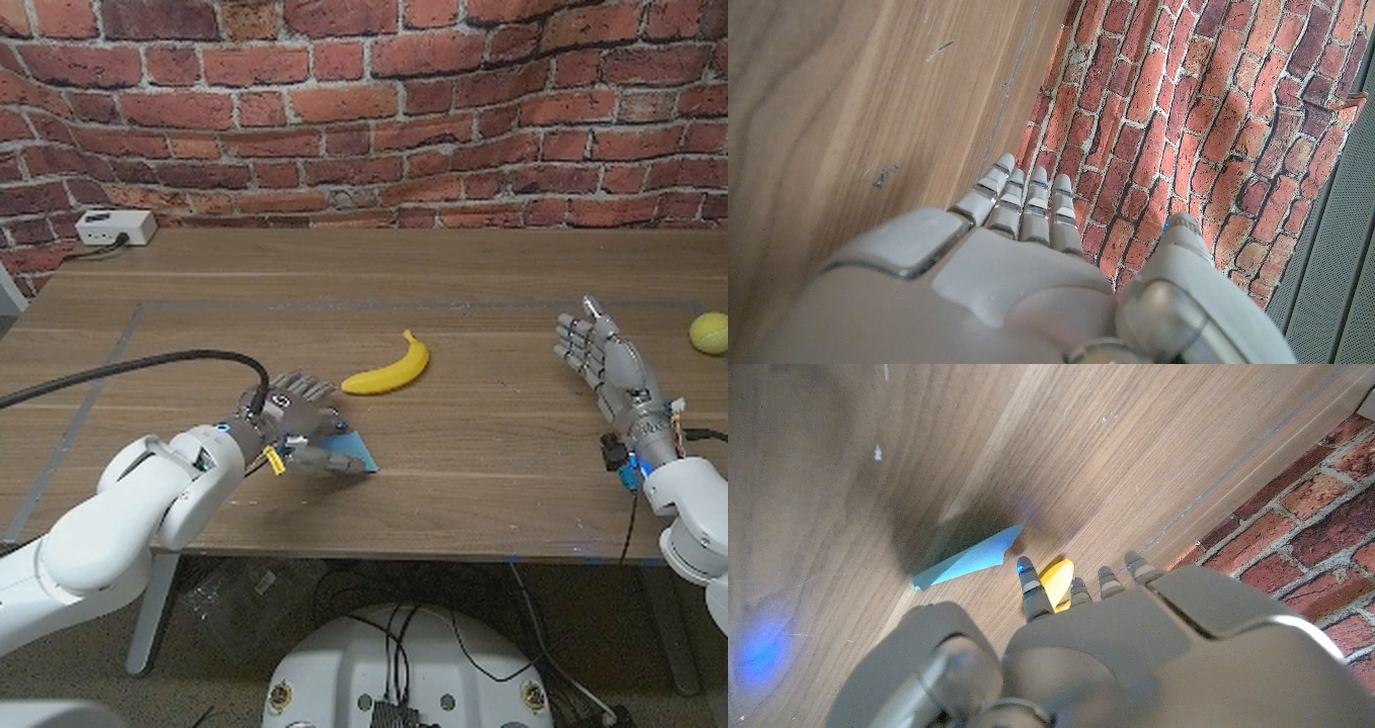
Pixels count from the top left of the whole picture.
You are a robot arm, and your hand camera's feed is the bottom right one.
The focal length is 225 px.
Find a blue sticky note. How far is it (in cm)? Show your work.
Position in the image: (966, 556)
Endpoints: (917, 590), (1014, 541)
Span in pixels = sqrt((1014 - 917)^2 + (590 - 541)^2) = 109 px
Real span: about 8.9 cm
Distance from the camera = focal length * real span / span in pixels = 225 * 8.9 / 109 = 18.4 cm
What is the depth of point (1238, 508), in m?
0.530
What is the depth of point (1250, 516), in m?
0.505
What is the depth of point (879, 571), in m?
0.157
